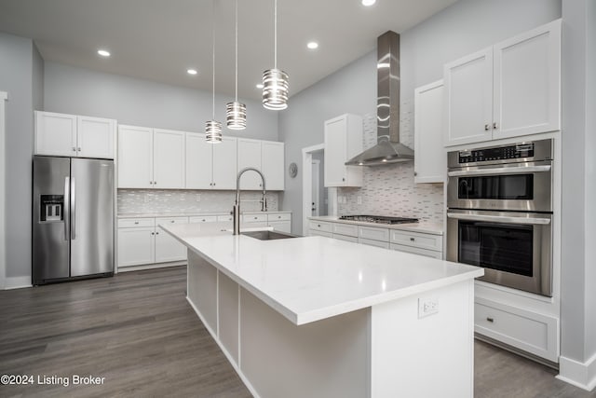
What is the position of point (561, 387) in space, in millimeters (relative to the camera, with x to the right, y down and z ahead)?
(1663, 1189, 1884)

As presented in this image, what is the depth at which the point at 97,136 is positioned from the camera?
4.45 meters

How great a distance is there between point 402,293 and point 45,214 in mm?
4787

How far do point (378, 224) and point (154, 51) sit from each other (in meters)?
3.87

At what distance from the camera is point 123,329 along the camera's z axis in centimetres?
270

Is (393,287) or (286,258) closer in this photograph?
(393,287)

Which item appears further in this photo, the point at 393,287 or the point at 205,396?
the point at 205,396

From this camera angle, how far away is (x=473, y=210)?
2.51m

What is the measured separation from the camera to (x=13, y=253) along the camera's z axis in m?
3.88

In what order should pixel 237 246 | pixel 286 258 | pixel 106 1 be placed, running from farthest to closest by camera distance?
1. pixel 106 1
2. pixel 237 246
3. pixel 286 258

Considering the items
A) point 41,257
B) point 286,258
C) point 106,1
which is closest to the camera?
point 286,258

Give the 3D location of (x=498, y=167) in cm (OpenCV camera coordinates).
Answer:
(157, -25, 233)

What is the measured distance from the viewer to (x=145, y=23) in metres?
3.53

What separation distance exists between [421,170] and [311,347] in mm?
2450

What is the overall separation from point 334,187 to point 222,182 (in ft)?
7.08

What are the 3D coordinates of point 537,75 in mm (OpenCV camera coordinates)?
(1683, -869, 2092)

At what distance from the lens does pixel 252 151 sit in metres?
6.00

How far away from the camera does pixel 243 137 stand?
6250 mm

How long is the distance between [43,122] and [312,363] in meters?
4.86

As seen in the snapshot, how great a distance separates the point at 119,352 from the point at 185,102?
15.0 ft

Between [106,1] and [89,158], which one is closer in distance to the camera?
[106,1]

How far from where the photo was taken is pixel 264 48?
411cm

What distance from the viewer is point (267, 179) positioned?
6.16 m
